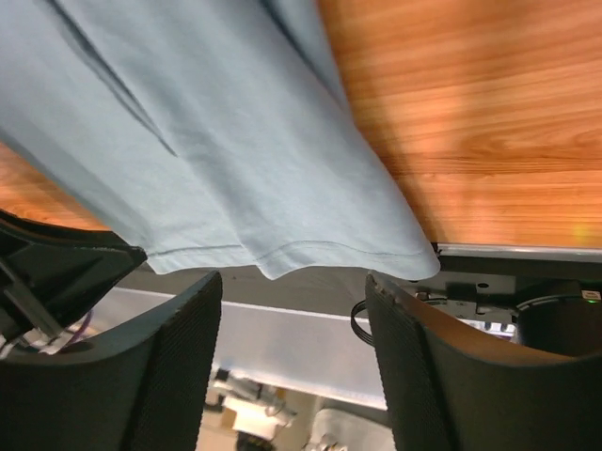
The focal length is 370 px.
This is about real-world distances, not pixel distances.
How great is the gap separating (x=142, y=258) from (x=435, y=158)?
0.779 feet

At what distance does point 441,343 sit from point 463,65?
3.77 inches

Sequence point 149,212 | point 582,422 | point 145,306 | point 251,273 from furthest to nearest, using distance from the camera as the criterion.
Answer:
1. point 145,306
2. point 251,273
3. point 149,212
4. point 582,422

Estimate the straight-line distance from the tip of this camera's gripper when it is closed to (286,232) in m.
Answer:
0.088

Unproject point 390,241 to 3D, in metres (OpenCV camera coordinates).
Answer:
(0.050, 0.009, 0.193)

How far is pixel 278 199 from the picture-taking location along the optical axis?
21.6 centimetres

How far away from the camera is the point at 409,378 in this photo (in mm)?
94

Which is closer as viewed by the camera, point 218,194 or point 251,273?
point 218,194

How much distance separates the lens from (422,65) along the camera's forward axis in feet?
0.412

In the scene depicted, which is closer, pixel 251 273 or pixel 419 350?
pixel 419 350

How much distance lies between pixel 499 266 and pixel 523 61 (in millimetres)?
129

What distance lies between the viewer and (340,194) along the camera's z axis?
18.5cm

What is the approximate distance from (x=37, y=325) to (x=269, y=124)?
8.08 inches

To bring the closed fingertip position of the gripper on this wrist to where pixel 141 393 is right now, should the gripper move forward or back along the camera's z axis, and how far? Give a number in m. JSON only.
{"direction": "back", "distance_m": 0.077}

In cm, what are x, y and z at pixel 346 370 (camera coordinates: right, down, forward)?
(6.9, 20.3, 50.2)

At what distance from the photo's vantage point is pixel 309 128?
16.3 cm

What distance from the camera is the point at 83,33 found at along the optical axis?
0.499 ft

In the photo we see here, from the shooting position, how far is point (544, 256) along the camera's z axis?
0.196 metres

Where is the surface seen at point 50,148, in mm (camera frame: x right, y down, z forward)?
(-162, -49, 237)

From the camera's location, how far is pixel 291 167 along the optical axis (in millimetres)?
189

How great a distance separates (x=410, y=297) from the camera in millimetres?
106

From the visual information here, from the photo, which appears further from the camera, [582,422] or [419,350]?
[419,350]

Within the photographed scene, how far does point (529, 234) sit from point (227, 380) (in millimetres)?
712

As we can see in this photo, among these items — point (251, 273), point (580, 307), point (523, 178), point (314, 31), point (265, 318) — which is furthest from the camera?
point (265, 318)

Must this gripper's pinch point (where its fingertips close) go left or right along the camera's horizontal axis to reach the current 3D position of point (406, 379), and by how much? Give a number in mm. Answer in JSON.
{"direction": "right", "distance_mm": 30}

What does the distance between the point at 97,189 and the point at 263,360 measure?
16.28 inches

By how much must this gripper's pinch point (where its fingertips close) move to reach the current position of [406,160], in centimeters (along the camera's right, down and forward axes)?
(5.1, -4.9, 1.6)
